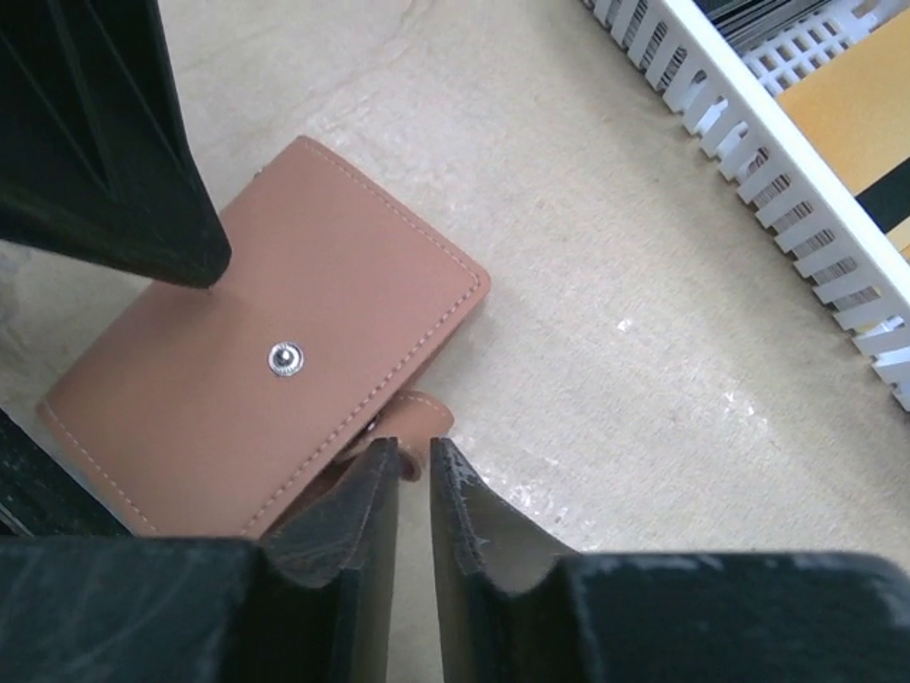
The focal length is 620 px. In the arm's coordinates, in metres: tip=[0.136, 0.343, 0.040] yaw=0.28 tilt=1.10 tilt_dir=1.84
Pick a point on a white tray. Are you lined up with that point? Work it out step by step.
White tray: at (717, 91)
Where the gripper would land, going straight down: (413, 470)
Gap right in the picture ≈ 0.087 m
Gap up in the picture ≈ 0.104 m
Picture right, in the arm's axes = (cos(yaw), sin(yaw)) = (cos(0.28), sin(0.28)) = (0.961, 0.276)
Picture up, in the arm's axes = (-sin(yaw), cos(yaw)) = (-0.276, 0.961)
Move = gap right × picture right + gap up × picture up = 0.087 × (0.961, 0.276) + 0.104 × (-0.276, 0.961) = (0.055, 0.124) m
New position = tip + move = (0.136, 0.343) + (0.055, 0.124) = (0.191, 0.467) m
Distance to move = √(0.055² + 0.124²) = 0.136 m
Lined up (within 0.02 m)? 0.136 ≥ 0.02, so no
